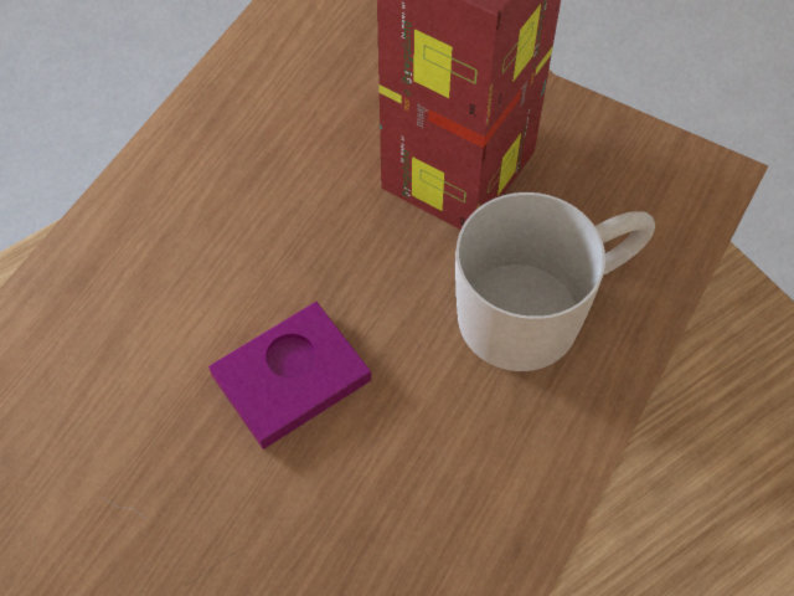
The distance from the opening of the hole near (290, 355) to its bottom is 4 mm.
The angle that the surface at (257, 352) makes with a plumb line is 90 degrees.
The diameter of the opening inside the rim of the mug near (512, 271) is 71 mm.
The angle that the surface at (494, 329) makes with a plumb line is 3 degrees.
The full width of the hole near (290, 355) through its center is 26 mm.
